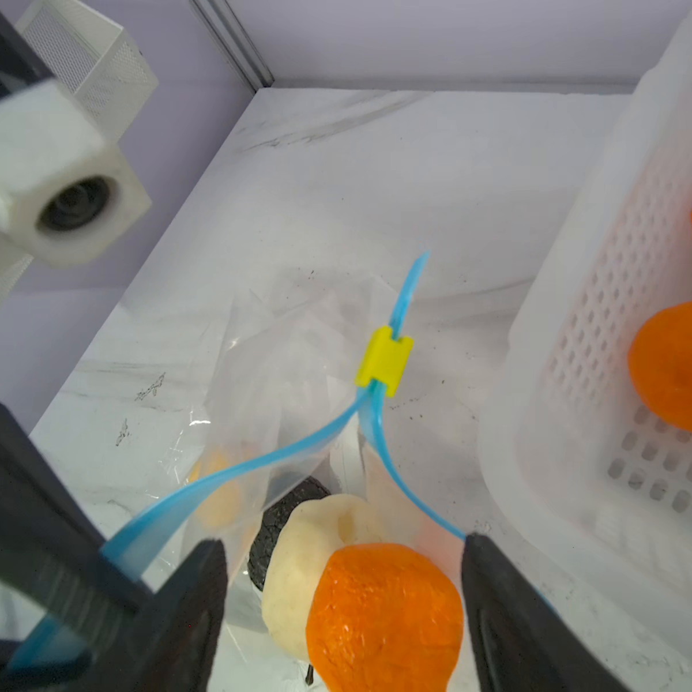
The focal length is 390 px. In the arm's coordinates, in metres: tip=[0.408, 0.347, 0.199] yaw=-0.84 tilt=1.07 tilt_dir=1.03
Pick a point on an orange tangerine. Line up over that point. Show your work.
Orange tangerine: at (384, 617)
Going straight down, the gripper lands at: (434, 563)
Offset right in the image: about -0.017 m
Offset up in the image: about -0.017 m
Image right, in the arm's axes = (cos(yaw), sin(yaw)) = (cos(-0.84), sin(-0.84)) = (0.667, -0.745)
Image up, in the arm's axes = (-sin(yaw), cos(yaw)) = (0.745, 0.667)
Move = offset right * image right + offset up * image up = -0.017 * (0.667, -0.745) + (-0.017) * (0.745, 0.667) = (-0.024, 0.001) m
Goal = tip + move = (0.408, 0.347) + (-0.024, 0.001) = (0.384, 0.348) m
Distance to move = sqrt((-0.024)^2 + 0.001^2) = 0.024 m
Already lined up (within 0.02 m)? 0.024 >= 0.02, so no
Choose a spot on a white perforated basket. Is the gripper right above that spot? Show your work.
White perforated basket: at (571, 359)
Going straight down, the gripper lands at: (434, 563)
Offset right in the image: about 0.072 m
Offset up in the image: about 0.076 m
Image right, in the arm's axes = (cos(yaw), sin(yaw)) = (cos(-0.84), sin(-0.84)) = (0.667, -0.745)
Image up, in the arm's axes = (-sin(yaw), cos(yaw)) = (0.745, 0.667)
Move = offset right * image right + offset up * image up = 0.072 * (0.667, -0.745) + 0.076 * (0.745, 0.667) = (0.105, -0.003) m
Goal = tip + move = (0.408, 0.347) + (0.105, -0.003) = (0.513, 0.344) m
Distance to move = sqrt(0.105^2 + (-0.003)^2) = 0.105 m
Lined up (within 0.02 m)? 0.105 >= 0.02, so no
